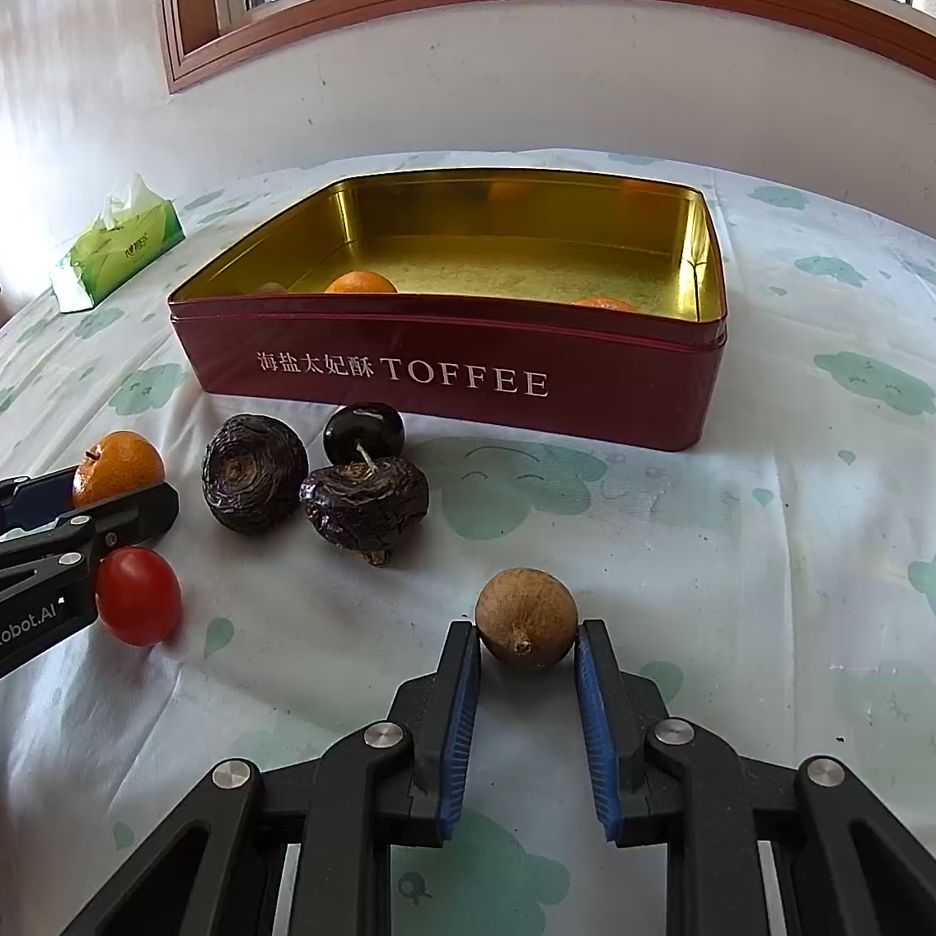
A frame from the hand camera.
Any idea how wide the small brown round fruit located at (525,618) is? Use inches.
1.0
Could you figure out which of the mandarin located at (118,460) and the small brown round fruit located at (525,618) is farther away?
mandarin
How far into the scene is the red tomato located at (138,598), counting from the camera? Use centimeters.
11.6
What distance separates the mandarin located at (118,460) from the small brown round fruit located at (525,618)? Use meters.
0.158
